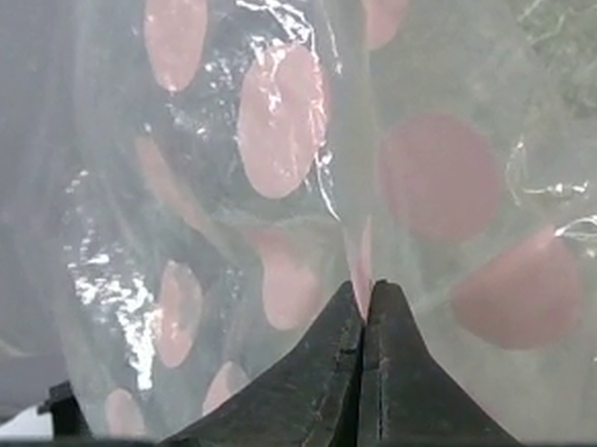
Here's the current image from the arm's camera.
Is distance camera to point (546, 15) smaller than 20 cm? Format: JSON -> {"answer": false}
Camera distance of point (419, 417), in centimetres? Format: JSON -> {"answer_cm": 8.4}
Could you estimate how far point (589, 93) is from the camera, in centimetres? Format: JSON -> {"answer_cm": 41.6}
